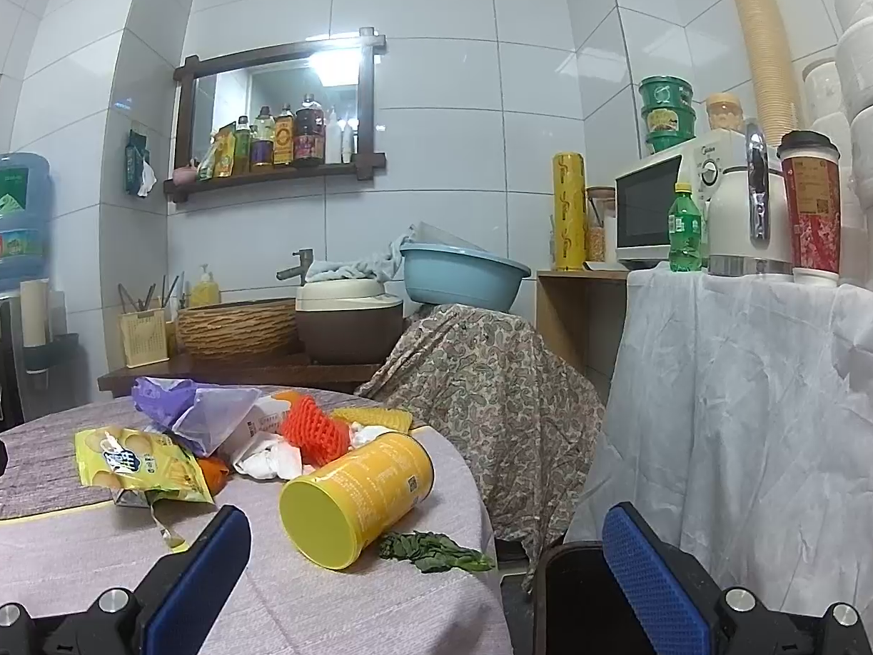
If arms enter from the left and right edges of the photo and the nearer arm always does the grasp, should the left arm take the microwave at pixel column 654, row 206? No
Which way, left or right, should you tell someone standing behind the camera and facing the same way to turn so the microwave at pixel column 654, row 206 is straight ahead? Right
